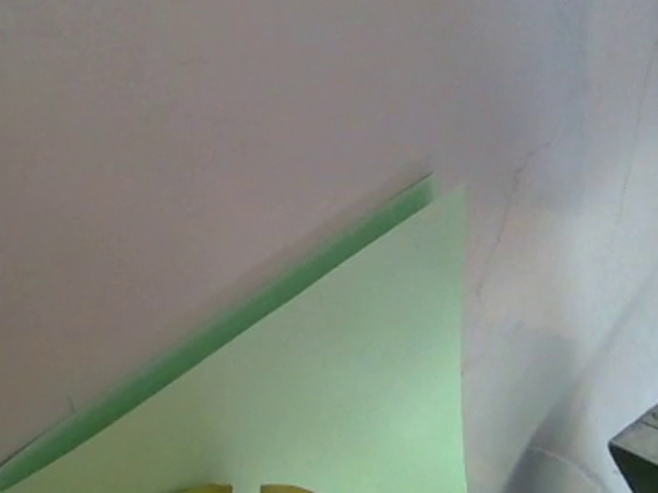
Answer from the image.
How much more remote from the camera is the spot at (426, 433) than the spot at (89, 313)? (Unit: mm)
80mm.
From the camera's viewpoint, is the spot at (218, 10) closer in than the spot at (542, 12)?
Yes.
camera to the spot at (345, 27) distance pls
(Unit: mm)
106mm.
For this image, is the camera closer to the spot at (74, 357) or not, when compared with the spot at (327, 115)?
Yes.
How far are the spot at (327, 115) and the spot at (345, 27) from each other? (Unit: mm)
13mm.
